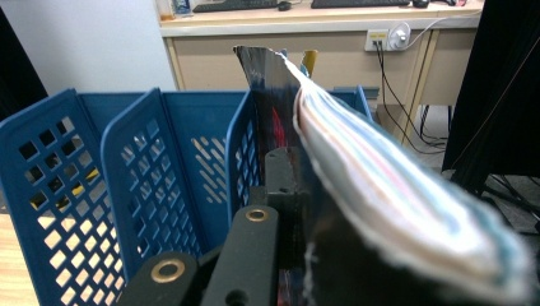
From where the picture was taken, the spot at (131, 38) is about 129 centimeters away.
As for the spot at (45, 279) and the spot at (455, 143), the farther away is the spot at (455, 143).
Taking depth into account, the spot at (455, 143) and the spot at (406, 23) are 52 centimeters apart.
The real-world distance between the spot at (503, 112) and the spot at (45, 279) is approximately 123 centimeters.
